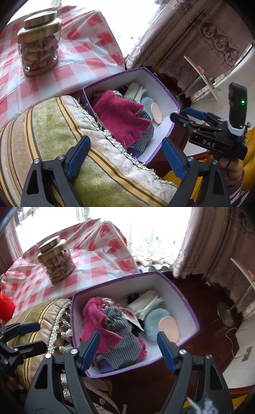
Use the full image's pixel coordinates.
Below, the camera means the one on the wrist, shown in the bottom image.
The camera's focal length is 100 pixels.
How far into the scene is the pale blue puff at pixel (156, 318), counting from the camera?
12.7 inches.

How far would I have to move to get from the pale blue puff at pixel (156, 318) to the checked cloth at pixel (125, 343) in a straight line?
The distance is about 5.8 inches.

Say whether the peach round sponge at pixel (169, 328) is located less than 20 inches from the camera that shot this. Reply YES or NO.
YES

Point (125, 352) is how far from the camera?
Roughly 9.2 inches from the viewpoint.

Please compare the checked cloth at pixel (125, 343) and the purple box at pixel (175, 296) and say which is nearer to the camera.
The checked cloth is closer to the camera.

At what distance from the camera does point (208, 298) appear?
43.4 inches.

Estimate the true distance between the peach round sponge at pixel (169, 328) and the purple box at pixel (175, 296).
Estimated: 4.4 inches.

